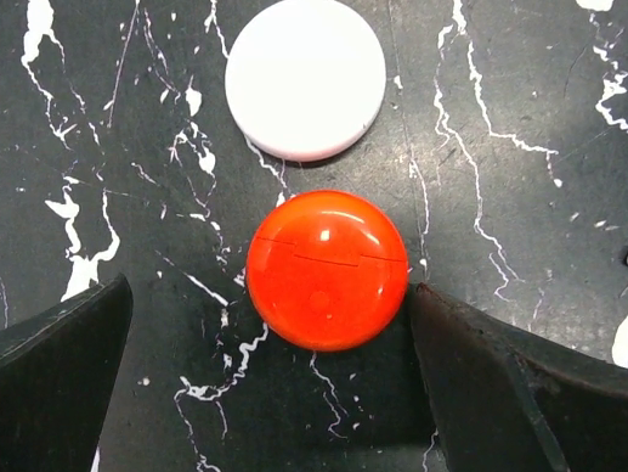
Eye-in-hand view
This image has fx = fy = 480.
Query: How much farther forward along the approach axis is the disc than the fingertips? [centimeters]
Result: 4.8
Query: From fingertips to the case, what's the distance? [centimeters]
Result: 2.2
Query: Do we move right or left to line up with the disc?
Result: right
